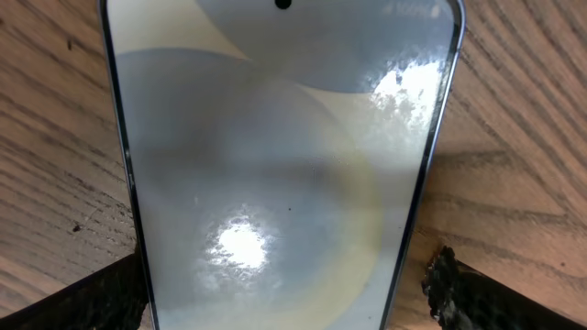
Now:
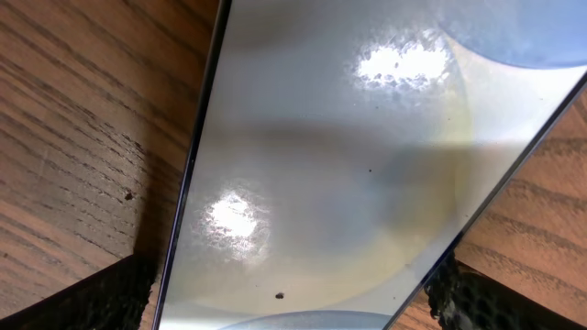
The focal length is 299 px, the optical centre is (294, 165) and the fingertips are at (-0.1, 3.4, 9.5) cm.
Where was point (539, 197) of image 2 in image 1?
[467, 209]
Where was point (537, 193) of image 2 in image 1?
[464, 206]
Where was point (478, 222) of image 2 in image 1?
[412, 234]
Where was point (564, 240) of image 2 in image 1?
[504, 251]
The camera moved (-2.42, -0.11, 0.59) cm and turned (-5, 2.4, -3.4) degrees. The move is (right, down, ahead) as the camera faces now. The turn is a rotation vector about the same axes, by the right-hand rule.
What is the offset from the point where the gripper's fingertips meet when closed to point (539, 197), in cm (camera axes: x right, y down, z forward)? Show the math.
Match in image 1: (467, 209)
Lens distortion: small
With the camera's turn undone = (467, 209) rotated by (5, -2.4, 3.4) degrees = (447, 191)
Parallax in x = 447 - 539 = -92 px
Pixels from centre = 447 - 294 = 153 px
Depth = (focal length × move right - pixels from centre × move ahead) / parallax = (299 × (-2.42) - 153 × 0.59) / (-92) = (-723.58 - 90.27) / (-92) = -813.85 / (-92) = 8.8 cm
Right of the camera ≈ 7.4 cm
Down from the camera ≈ 1.0 cm
From the fingertips = (right, down, depth) - fingertips = (7.4, 1.0, 8.8) - (-0.1, 3.4, 9.5) = (7.5, -2.4, -0.7) cm
Between the fingers? no
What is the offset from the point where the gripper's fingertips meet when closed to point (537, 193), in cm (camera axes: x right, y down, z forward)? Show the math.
Match in image 1: (464, 206)
Lens distortion: small
With the camera's turn undone = (464, 206) rotated by (5, -2.4, 3.4) degrees = (444, 188)
Parallax in x = 444 - 537 = -93 px
Pixels from centre = 444 - 294 = 150 px
Depth = (focal length × move right - pixels from centre × move ahead) / parallax = (299 × (-2.42) - 150 × 0.59) / (-93) = (-723.58 - 88.5) / (-93) = -812.08 / (-93) = 8.7 cm
Right of the camera = (x - centre x) × depth / focal length = (537 - 294) × 8.7 / 299 = 7.1 cm
Down from the camera = (y - centre y) × depth / focal length = (193 - 165) × 8.7 / 299 = 0.8 cm
From the fingertips = (right, down, depth) - fingertips = (7.1, 0.8, 8.7) - (-0.1, 3.4, 9.5) = (7.2, -2.6, -0.8) cm
Between the fingers? no
